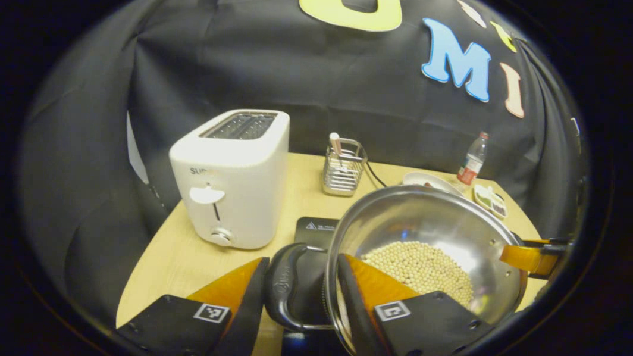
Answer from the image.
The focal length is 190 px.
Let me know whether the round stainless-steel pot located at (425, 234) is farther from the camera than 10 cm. Yes.
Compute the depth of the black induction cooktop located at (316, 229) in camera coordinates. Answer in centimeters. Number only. 26.2
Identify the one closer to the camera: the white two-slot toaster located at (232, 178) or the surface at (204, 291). surface at (204, 291)
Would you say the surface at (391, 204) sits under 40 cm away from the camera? Yes.
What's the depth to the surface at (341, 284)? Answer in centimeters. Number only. 10.8
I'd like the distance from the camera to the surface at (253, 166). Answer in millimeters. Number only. 189
